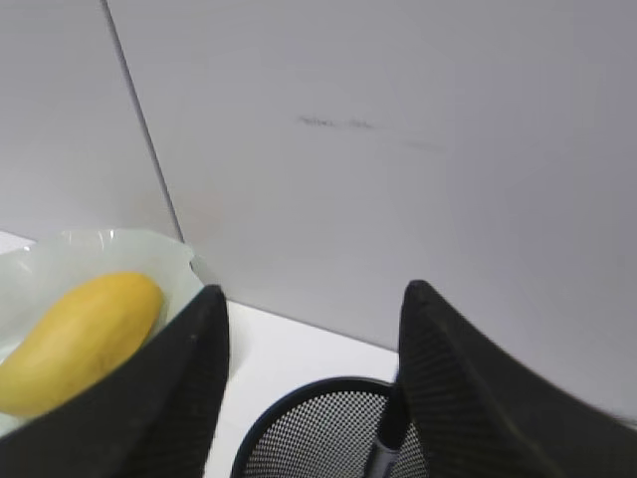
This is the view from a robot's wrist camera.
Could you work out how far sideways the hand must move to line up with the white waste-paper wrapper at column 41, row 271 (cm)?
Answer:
Left by 22.1 centimeters
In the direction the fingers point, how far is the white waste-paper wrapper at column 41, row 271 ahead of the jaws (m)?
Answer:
Approx. 0.258 meters
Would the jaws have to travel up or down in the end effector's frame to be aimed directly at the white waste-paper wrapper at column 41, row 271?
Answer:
Down
